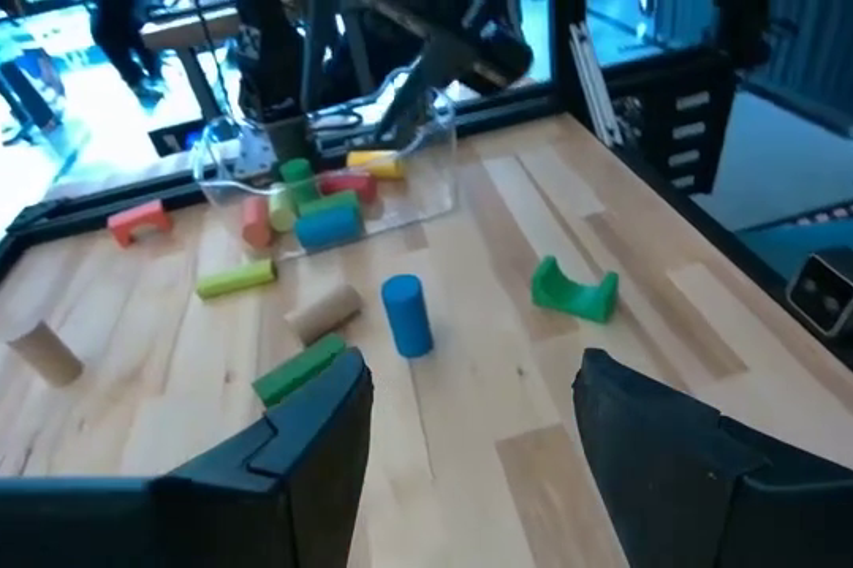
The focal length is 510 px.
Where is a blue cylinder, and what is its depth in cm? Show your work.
Location: (404, 288)
Opposite edges: (388, 320), (427, 312)
Span in the image = sqrt((427 - 388)^2 + (320 - 312)^2) = 40 px
Real span: about 2.9 cm
Distance = focal length * real span / span in the image = 510 * 2.9 / 40 = 37.0 cm
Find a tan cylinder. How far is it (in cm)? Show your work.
Location: (312, 320)
Opposite edges: (293, 331), (357, 293)
Span in the image = sqrt((357 - 293)^2 + (331 - 293)^2) = 74 px
Real span: about 6.1 cm
Distance = focal length * real span / span in the image = 510 * 6.1 / 74 = 42.0 cm
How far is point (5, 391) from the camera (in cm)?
44.9
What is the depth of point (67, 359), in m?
0.440
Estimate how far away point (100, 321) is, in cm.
50.2
